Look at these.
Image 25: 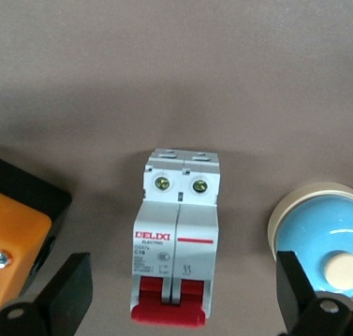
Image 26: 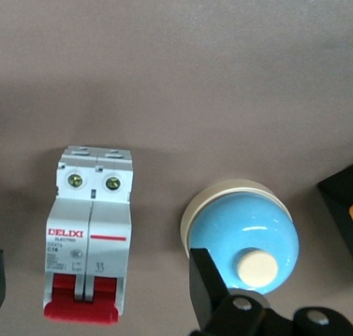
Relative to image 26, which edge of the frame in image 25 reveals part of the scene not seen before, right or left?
left
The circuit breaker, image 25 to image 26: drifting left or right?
left
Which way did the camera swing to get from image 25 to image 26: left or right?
right
